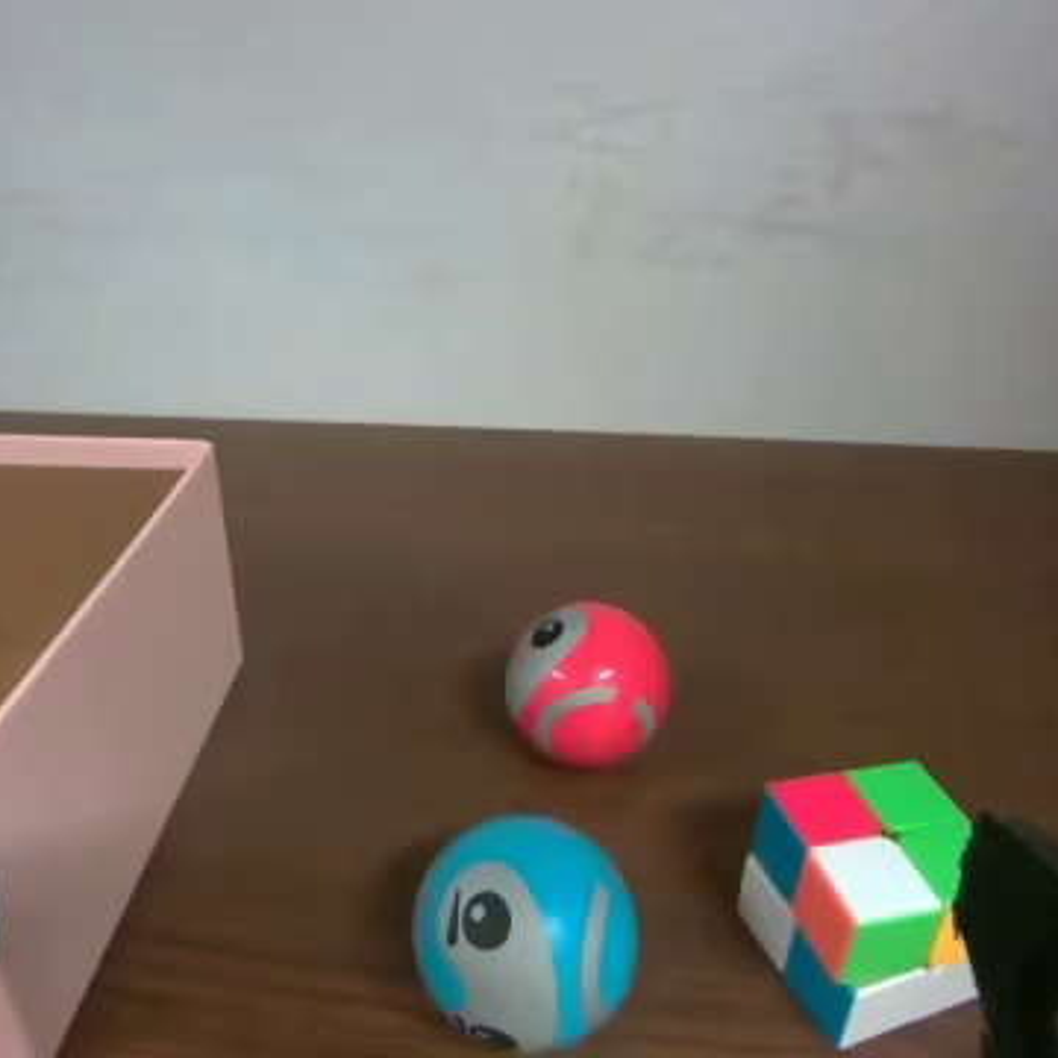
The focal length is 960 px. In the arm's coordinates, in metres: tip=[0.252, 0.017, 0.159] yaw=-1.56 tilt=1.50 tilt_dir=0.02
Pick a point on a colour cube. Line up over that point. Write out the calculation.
Colour cube: pixel (868, 894)
Where the gripper would land: below the image
Offset right in the image ≈ 0.104 m
Offset up in the image ≈ 0.102 m
Image right, in the arm's axes = (cos(yaw), sin(yaw)) = (cos(-1.56), sin(-1.56)) = (0.011, -1.000)
Image up, in the arm's axes = (-sin(yaw), cos(yaw)) = (1.000, 0.011)
Move = offset right × image right + offset up × image up = 0.104 × (0.011, -1.000) + 0.102 × (1.000, 0.011) = (0.103, -0.103) m
Target = tip + move = (0.252, 0.017) + (0.103, -0.103) = (0.355, -0.086) m
Distance to move = √(0.103² + (-0.103)²) = 0.146 m
Already lined up (within 0.02 m)? 0.146 ≥ 0.02, so no
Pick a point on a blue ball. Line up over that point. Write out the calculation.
Blue ball: pixel (521, 927)
Where the gripper would land: below the image
Offset right in the image ≈ 0.015 m
Offset up in the image ≈ 0.091 m
Image right, in the arm's axes = (cos(yaw), sin(yaw)) = (cos(-1.56), sin(-1.56)) = (0.011, -1.000)
Image up, in the arm's axes = (-sin(yaw), cos(yaw)) = (1.000, 0.011)
Move = offset right × image right + offset up × image up = 0.015 × (0.011, -1.000) + 0.091 × (1.000, 0.011) = (0.091, -0.014) m
Target = tip + move = (0.252, 0.017) + (0.091, -0.014) = (0.343, 0.003) m
Distance to move = √(0.091² + (-0.014)²) = 0.092 m
Already lined up (within 0.02 m)? 0.092 ≥ 0.02, so no
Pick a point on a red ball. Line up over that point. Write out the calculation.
Red ball: pixel (589, 683)
Where the gripper would land: below the image
Offset right in the image ≈ 0.044 m
Offset up in the image ≈ 0.196 m
Image right, in the arm's axes = (cos(yaw), sin(yaw)) = (cos(-1.56), sin(-1.56)) = (0.011, -1.000)
Image up, in the arm's axes = (-sin(yaw), cos(yaw)) = (1.000, 0.011)
Move = offset right × image right + offset up × image up = 0.044 × (0.011, -1.000) + 0.196 × (1.000, 0.011) = (0.196, -0.042) m
Target = tip + move = (0.252, 0.017) + (0.196, -0.042) = (0.448, -0.025) m
Distance to move = √(0.196² + (-0.042)²) = 0.200 m
Already lined up (within 0.02 m)? 0.200 ≥ 0.02, so no
